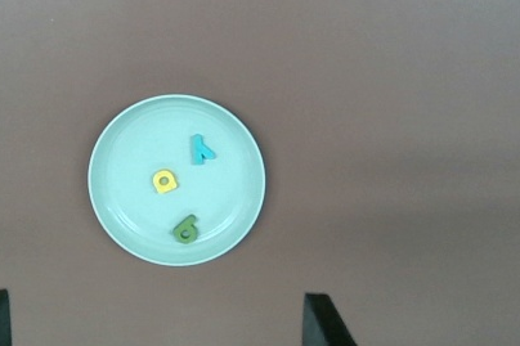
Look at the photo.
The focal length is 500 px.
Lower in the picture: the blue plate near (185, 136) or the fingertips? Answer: The fingertips.
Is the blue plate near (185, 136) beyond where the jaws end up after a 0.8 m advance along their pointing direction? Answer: No.
